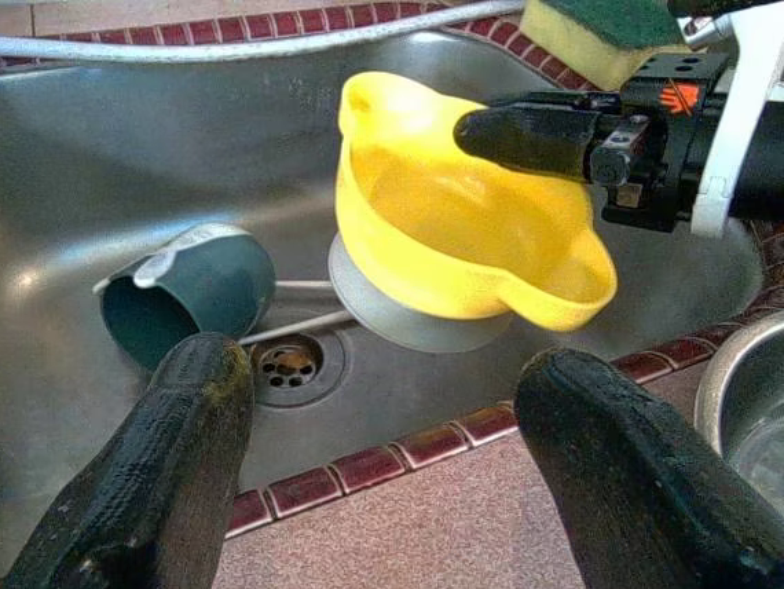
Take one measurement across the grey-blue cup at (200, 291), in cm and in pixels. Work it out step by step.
Actual size ≈ 11.1 cm
Edges: (116, 341), (266, 253)
Size in pixels = √((266 - 116)² + (341 - 253)²) = 174 px
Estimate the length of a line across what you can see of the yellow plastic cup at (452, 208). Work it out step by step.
Actual size ≈ 11.4 cm
Edges: (338, 168), (612, 265)
Size in pixels = √((612 - 338)² + (265 - 168)²) = 291 px
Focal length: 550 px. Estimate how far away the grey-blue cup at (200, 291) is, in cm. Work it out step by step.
Distance = focal length × actual size / size in pixels = 550 × 11.1 / 174 = 35.1 cm
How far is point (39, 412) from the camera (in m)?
0.340
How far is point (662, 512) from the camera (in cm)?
6.4
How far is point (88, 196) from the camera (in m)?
0.398
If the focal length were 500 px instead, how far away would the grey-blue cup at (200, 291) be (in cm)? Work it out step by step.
Distance = focal length × actual size / size in pixels = 500 × 11.1 / 174 = 31.9 cm
